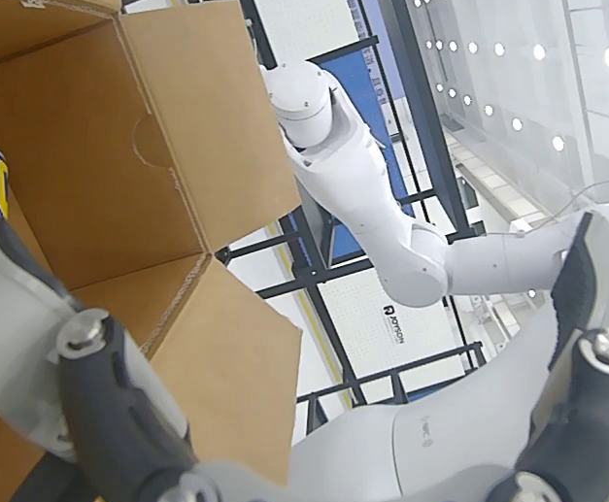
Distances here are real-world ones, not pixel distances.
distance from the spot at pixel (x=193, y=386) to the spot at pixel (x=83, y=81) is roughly 27.9 cm
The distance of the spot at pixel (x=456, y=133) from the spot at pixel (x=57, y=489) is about 782.1 cm.
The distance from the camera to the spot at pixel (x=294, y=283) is 108.9 cm.
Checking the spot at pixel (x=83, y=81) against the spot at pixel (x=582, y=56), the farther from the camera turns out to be the spot at pixel (x=582, y=56).
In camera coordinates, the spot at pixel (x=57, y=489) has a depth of 9.3 cm.
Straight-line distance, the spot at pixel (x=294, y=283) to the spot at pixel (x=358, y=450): 59.2 cm.
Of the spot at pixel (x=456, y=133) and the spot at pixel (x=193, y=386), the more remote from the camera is the spot at pixel (x=456, y=133).
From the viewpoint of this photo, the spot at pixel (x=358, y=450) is 51.9 cm away.
